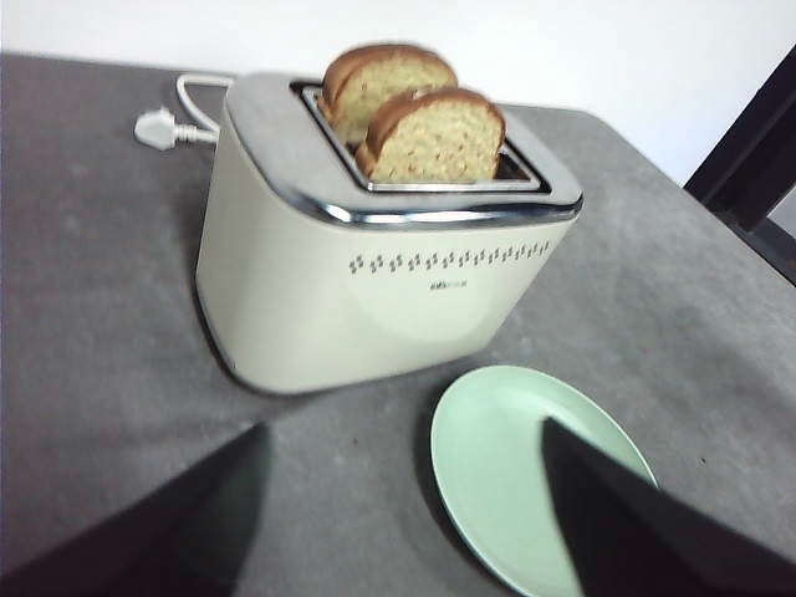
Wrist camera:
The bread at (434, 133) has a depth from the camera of 14 inches.
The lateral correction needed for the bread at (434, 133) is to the right.
